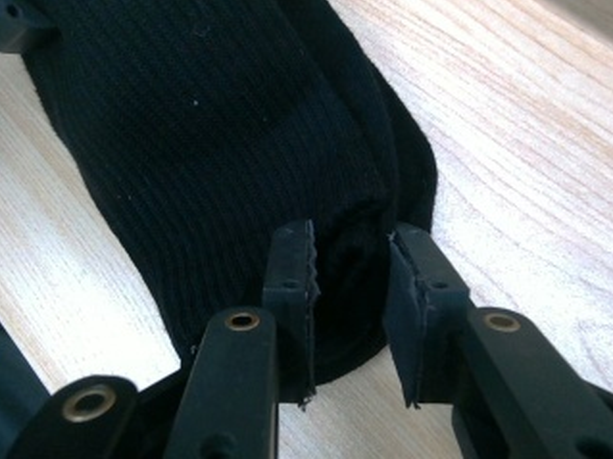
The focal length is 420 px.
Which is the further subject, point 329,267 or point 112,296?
point 112,296

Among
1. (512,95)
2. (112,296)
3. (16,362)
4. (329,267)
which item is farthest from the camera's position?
(16,362)

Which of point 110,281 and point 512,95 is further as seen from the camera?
point 110,281

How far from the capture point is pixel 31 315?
15.0 centimetres

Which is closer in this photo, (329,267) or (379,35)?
(329,267)

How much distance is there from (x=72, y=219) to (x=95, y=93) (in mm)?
62

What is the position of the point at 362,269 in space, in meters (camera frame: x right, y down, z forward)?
(0.014, 0.010, 0.101)

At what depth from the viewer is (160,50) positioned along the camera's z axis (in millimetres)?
105

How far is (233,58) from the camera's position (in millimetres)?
105

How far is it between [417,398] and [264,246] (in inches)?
2.12

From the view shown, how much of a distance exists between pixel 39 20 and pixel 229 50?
0.186 feet

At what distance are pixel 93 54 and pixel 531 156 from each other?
123 millimetres

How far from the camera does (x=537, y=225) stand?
0.383 feet

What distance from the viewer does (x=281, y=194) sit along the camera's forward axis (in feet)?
0.359

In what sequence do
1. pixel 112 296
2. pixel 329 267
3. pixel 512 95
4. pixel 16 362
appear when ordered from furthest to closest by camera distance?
pixel 16 362, pixel 112 296, pixel 512 95, pixel 329 267

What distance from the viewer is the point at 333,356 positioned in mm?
102

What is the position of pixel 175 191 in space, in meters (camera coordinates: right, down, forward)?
(-0.036, -0.011, 0.115)

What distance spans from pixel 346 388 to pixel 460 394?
0.199 ft

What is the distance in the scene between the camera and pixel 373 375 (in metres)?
0.118

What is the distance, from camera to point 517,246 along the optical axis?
11.7 centimetres

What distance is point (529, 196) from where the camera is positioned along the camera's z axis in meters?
0.118

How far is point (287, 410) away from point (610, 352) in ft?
0.296

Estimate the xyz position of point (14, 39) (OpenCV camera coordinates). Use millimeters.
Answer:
(-81, -53, 116)
